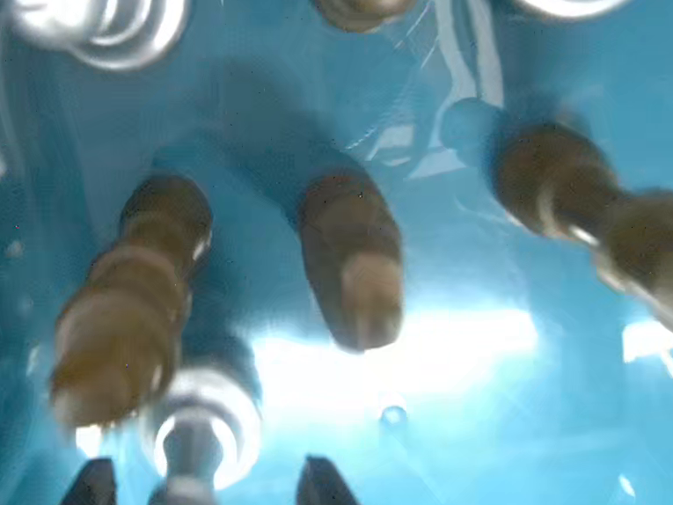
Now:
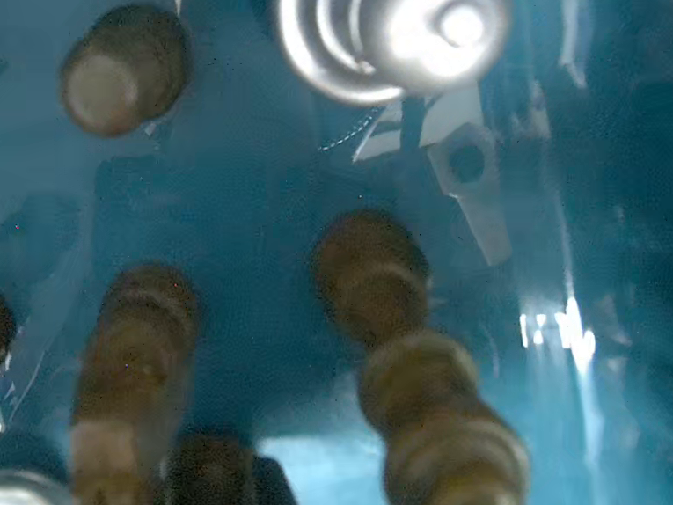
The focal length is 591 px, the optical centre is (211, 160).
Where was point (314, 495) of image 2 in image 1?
[476, 392]
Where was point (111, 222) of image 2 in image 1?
[316, 126]
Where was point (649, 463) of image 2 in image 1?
out of view
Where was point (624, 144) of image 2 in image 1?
out of view
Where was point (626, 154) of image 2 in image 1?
out of view
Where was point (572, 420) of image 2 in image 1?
out of view
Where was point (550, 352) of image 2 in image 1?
out of view
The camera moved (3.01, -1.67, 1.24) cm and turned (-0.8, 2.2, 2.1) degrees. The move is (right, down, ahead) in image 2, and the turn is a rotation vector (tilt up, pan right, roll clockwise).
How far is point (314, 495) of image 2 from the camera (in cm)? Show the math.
Match in image 1: (476, 392)
Lens distortion: small, but non-square pixels can throw off triangulation
Depth ≈ 10.4 cm
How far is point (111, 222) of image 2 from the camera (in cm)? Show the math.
Match in image 1: (316, 126)
Lens distortion: small
With the camera's turn undone = (316, 126) rotated by (0.8, -2.2, -2.1) degrees = (291, 115)
Parallax in x = 291 − 111 = 180 px
Pixels from centre = 291 − 211 = 80 px
Depth = (focal length × move right − pixels from centre × move ahead) / parallax = (591 × 3.01 − 80 × 1.24) / 180 = (1778.91 − 99.2) / 180 = 1679.71 / 180 = 9.3 cm
